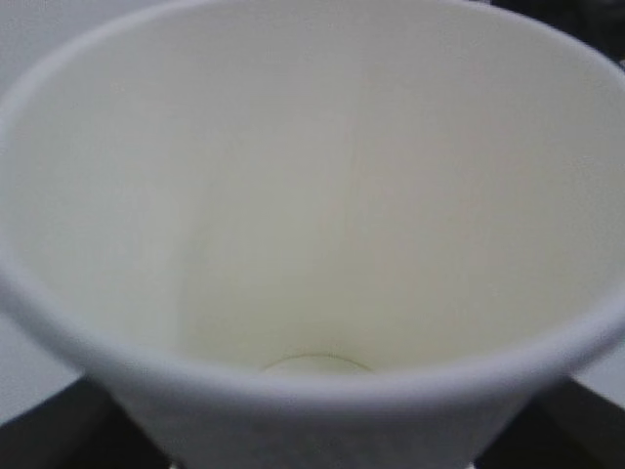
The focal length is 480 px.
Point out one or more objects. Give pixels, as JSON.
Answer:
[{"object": "cup", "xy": [312, 225]}]

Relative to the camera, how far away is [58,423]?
2.72 inches

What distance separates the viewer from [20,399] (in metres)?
0.253

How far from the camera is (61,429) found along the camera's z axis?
68 mm

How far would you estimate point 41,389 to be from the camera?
0.259 metres

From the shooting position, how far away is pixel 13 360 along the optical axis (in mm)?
273
